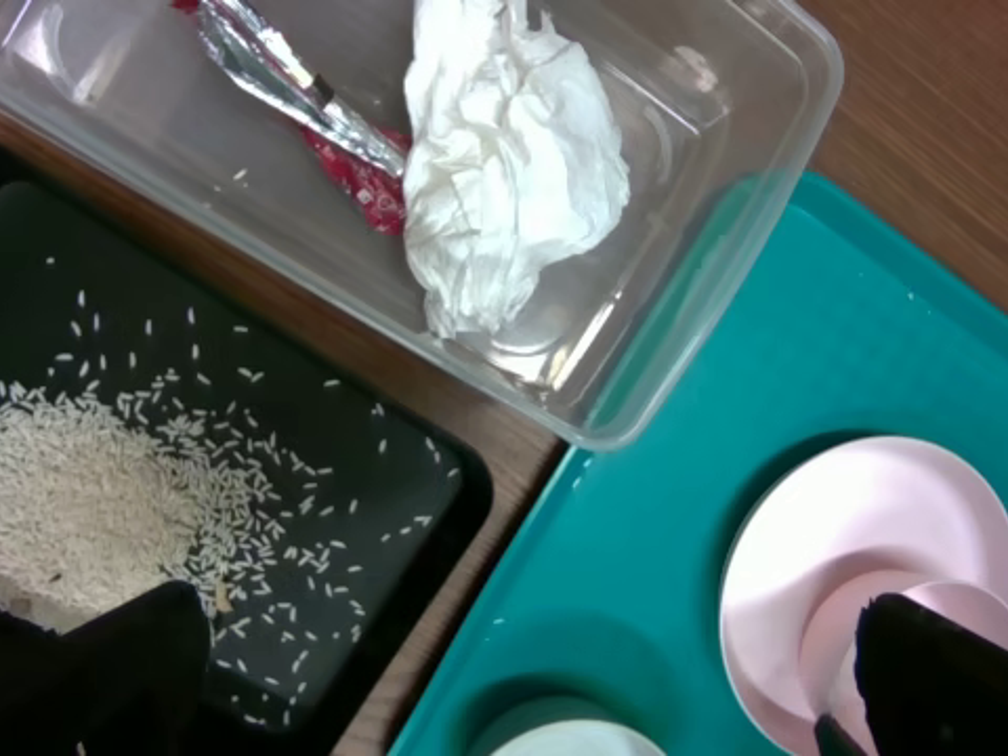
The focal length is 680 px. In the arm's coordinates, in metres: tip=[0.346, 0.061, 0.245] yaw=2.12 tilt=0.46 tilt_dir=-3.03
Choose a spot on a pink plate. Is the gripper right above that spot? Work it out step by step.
Pink plate: at (885, 505)
Spot straight below the gripper: (430, 424)
Gap right in the image ≈ 0.254 m
Gap up in the image ≈ -0.047 m
Image right, in the arm's axes = (cos(yaw), sin(yaw)) = (cos(2.12), sin(2.12)) = (-0.522, 0.853)
Image up, in the arm's axes = (-sin(yaw), cos(yaw)) = (-0.853, -0.522)
Move = gap right × image right + gap up × image up = 0.254 × (-0.522, 0.853) + (-0.047) × (-0.853, -0.522) = (-0.092, 0.241) m
Goal = tip + move = (0.346, 0.061) + (-0.092, 0.241) = (0.254, 0.302) m
Length of the move = √((-0.092)² + 0.241²) = 0.258 m
Lined up (within 0.02 m)? 0.258 ≥ 0.02, so no
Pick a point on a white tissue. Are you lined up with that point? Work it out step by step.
White tissue: at (517, 190)
Spot straight below the gripper: (430, 424)
Gap right in the image ≈ 0.034 m
Gap up in the image ≈ 0.107 m
Image right, in the arm's axes = (cos(yaw), sin(yaw)) = (cos(2.12), sin(2.12)) = (-0.522, 0.853)
Image up, in the arm's axes = (-sin(yaw), cos(yaw)) = (-0.853, -0.522)
Move = gap right × image right + gap up × image up = 0.034 × (-0.522, 0.853) + 0.107 × (-0.853, -0.522) = (-0.109, -0.027) m
Goal = tip + move = (0.346, 0.061) + (-0.109, -0.027) = (0.237, 0.034) m
Length of the move = √((-0.109)² + (-0.027)²) = 0.112 m
Lined up (within 0.02 m)? 0.112 ≥ 0.02, so no
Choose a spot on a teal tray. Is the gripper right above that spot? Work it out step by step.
Teal tray: at (857, 349)
Spot straight below the gripper: (430, 424)
Gap right in the image ≈ 0.238 m
Gap up in the image ≈ 0.041 m
Image right, in the arm's axes = (cos(yaw), sin(yaw)) = (cos(2.12), sin(2.12)) = (-0.522, 0.853)
Image up, in the arm's axes = (-sin(yaw), cos(yaw)) = (-0.853, -0.522)
Move = gap right × image right + gap up × image up = 0.238 × (-0.522, 0.853) + 0.041 × (-0.853, -0.522) = (-0.159, 0.182) m
Goal = tip + move = (0.346, 0.061) + (-0.159, 0.182) = (0.187, 0.243) m
Length of the move = √((-0.159)² + 0.182²) = 0.242 m
Lined up (within 0.02 m)? 0.242 ≥ 0.02, so no
